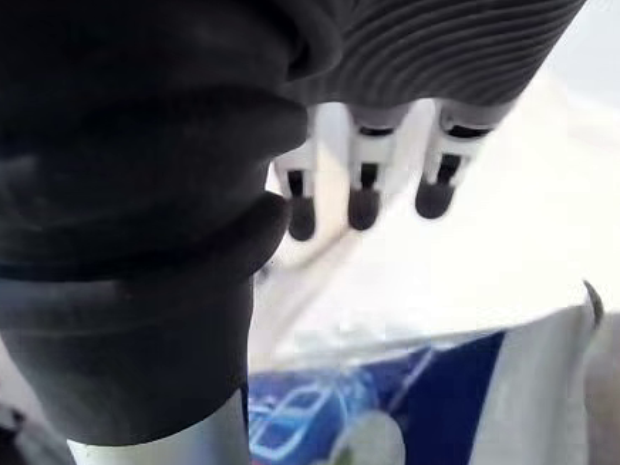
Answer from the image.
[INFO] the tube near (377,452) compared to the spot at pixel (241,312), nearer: the spot at pixel (241,312)
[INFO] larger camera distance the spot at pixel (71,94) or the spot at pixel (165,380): the spot at pixel (165,380)
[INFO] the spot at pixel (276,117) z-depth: 6.1 centimetres
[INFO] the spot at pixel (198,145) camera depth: 5.2 centimetres
